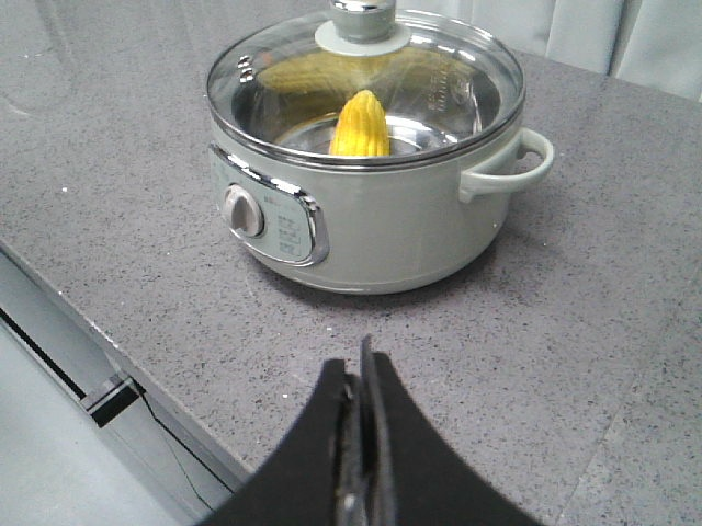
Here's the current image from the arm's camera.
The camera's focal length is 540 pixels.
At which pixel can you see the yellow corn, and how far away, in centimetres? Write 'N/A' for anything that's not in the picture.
360,126, 44 cm
